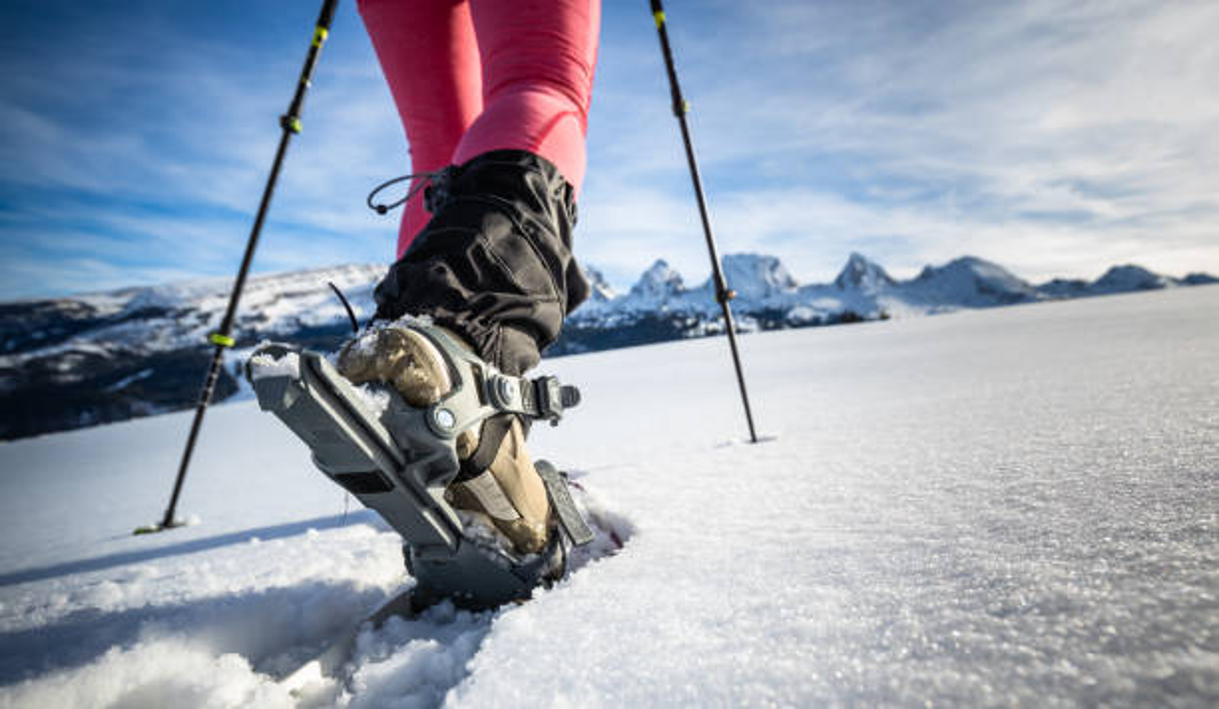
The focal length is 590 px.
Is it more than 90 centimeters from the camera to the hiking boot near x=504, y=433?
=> no
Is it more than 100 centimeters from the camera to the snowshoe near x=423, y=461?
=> no
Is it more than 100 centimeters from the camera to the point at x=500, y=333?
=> no
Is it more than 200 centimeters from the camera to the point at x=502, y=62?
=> no
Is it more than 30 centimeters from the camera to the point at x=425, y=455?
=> yes
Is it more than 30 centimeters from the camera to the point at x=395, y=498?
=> yes
